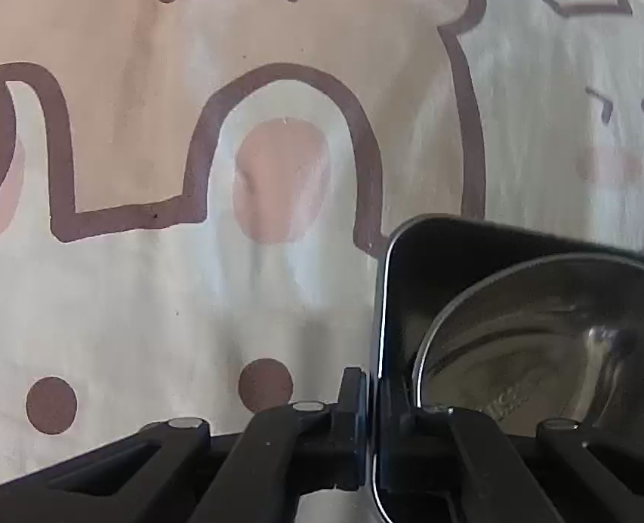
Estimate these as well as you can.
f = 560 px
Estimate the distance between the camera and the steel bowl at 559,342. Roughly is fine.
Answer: about 19 cm
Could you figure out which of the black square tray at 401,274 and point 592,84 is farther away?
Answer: point 592,84
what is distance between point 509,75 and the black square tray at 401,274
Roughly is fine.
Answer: about 16 cm
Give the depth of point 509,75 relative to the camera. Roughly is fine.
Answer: about 28 cm
